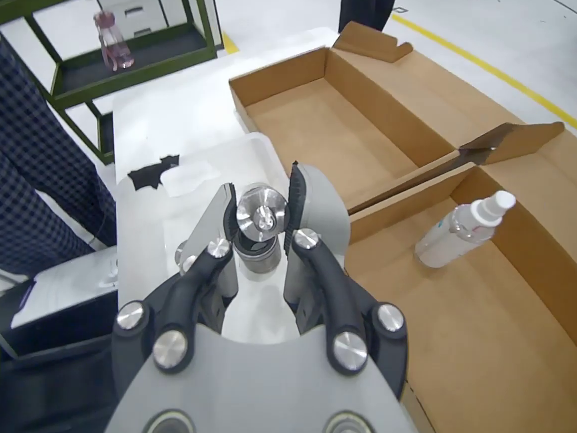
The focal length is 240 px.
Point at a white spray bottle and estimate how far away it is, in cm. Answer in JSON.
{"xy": [470, 224], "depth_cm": 20.1}
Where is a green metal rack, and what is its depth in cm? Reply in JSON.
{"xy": [82, 79], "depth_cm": 97.8}
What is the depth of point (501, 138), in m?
0.272
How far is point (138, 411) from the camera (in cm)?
4.7
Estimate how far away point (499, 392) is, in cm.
20.8
